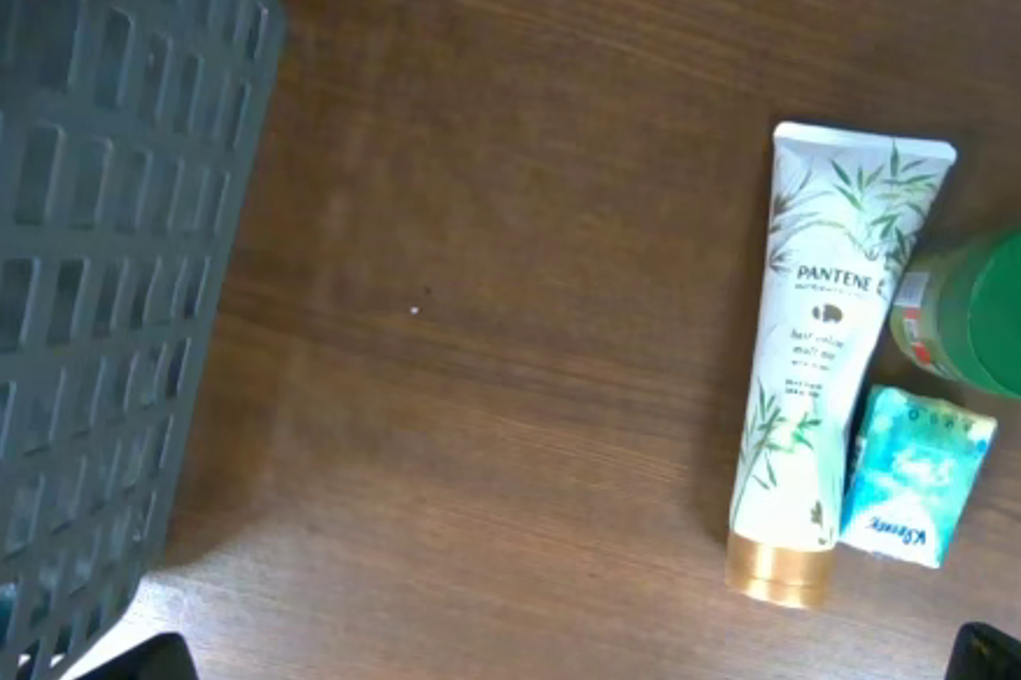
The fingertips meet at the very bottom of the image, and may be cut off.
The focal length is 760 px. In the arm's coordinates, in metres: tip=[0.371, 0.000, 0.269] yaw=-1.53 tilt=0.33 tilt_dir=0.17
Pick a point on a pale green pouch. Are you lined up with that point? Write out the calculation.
Pale green pouch: at (926, 438)
Going straight down, the gripper lands at: (602, 397)
Error right in the picture ≈ 0.145 m
Error up in the picture ≈ -0.013 m
Picture right, in the arm's axes = (cos(yaw), sin(yaw)) = (cos(-1.53), sin(-1.53)) = (0.041, -0.999)
Picture up, in the arm's axes = (-sin(yaw), cos(yaw)) = (0.999, 0.041)
Move = error right × picture right + error up × picture up = 0.145 × (0.041, -0.999) + (-0.013) × (0.999, 0.041) = (-0.007, -0.145) m
New position = tip + move = (0.371, 0.000) + (-0.007, -0.145) = (0.364, -0.145) m
Distance to move = √((-0.007)² + (-0.145)²) = 0.145 m
Lined up (within 0.02 m)? 0.145 ≥ 0.02, so no
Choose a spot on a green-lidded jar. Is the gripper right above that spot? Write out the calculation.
Green-lidded jar: at (1019, 308)
Going straight down, the gripper lands at: (602, 397)
Error right in the picture ≈ 0.153 m
Error up in the picture ≈ 0.045 m
Picture right, in the arm's axes = (cos(yaw), sin(yaw)) = (cos(-1.53), sin(-1.53)) = (0.041, -0.999)
Picture up, in the arm's axes = (-sin(yaw), cos(yaw)) = (0.999, 0.041)
Move = error right × picture right + error up × picture up = 0.153 × (0.041, -0.999) + 0.045 × (0.999, 0.041) = (0.051, -0.151) m
New position = tip + move = (0.371, 0.000) + (0.051, -0.151) = (0.422, -0.151) m
Distance to move = √(0.051² + (-0.151)²) = 0.159 m
Lined up (within 0.02 m)? 0.159 ≥ 0.02, so no
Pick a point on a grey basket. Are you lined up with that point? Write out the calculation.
Grey basket: at (50, 103)
Going straight down, the gripper lands at: (602, 397)
Error right in the picture ≈ -0.142 m
Error up in the picture ≈ 0.097 m
Picture right, in the arm's axes = (cos(yaw), sin(yaw)) = (cos(-1.53), sin(-1.53)) = (0.041, -0.999)
Picture up, in the arm's axes = (-sin(yaw), cos(yaw)) = (0.999, 0.041)
Move = error right × picture right + error up × picture up = -0.142 × (0.041, -0.999) + 0.097 × (0.999, 0.041) = (0.091, 0.146) m
New position = tip + move = (0.371, 0.000) + (0.091, 0.146) = (0.462, 0.146) m
Distance to move = √(0.091² + 0.146²) = 0.172 m
Lined up (within 0.02 m)? 0.172 ≥ 0.02, so no
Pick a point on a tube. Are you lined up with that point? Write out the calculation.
Tube: at (858, 180)
Going straight down, the gripper lands at: (602, 397)
Error right in the picture ≈ 0.110 m
Error up in the picture ≈ 0.100 m
Picture right, in the arm's axes = (cos(yaw), sin(yaw)) = (cos(-1.53), sin(-1.53)) = (0.041, -0.999)
Picture up, in the arm's axes = (-sin(yaw), cos(yaw)) = (0.999, 0.041)
Move = error right × picture right + error up × picture up = 0.110 × (0.041, -0.999) + 0.100 × (0.999, 0.041) = (0.104, -0.106) m
New position = tip + move = (0.371, 0.000) + (0.104, -0.106) = (0.475, -0.106) m
Distance to move = √(0.104² + (-0.106)²) = 0.148 m
Lined up (within 0.02 m)? 0.148 ≥ 0.02, so no
